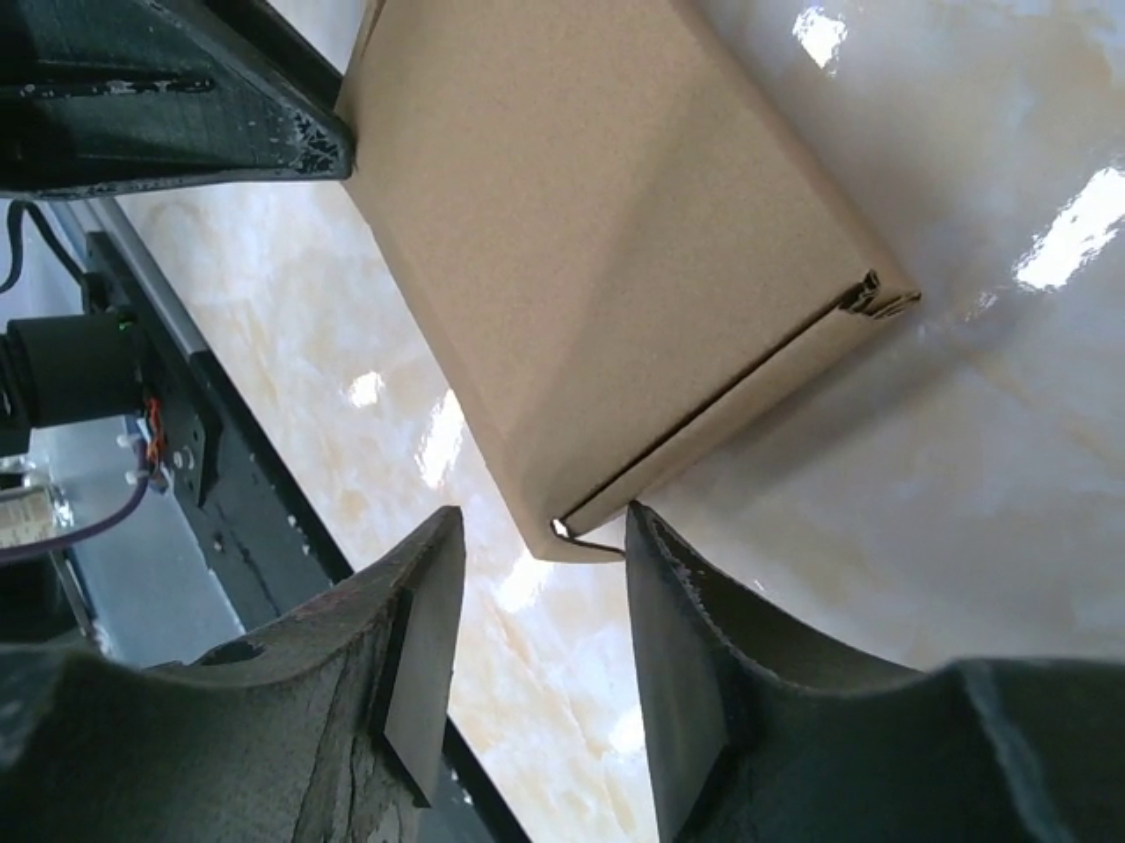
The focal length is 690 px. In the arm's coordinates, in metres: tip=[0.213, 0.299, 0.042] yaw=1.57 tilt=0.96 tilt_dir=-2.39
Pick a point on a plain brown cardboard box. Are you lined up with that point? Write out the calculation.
Plain brown cardboard box: pixel (626, 262)
Spot straight below the gripper: (560, 515)
Error right in the image ≈ 0.016 m
Error up in the image ≈ 0.055 m
Image right, in the arm's axes = (cos(yaw), sin(yaw)) = (cos(1.57), sin(1.57)) = (0.001, 1.000)
Image up, in the arm's axes = (-sin(yaw), cos(yaw)) = (-1.000, 0.001)
Move = error right × image right + error up × image up = 0.016 × (0.001, 1.000) + 0.055 × (-1.000, 0.001) = (-0.055, 0.016) m
Goal = tip + move = (0.213, 0.299) + (-0.055, 0.016) = (0.158, 0.315) m
Length of the move = √((-0.055)² + 0.016²) = 0.057 m
Lined up (within 0.02 m)? 0.057 ≥ 0.02, so no
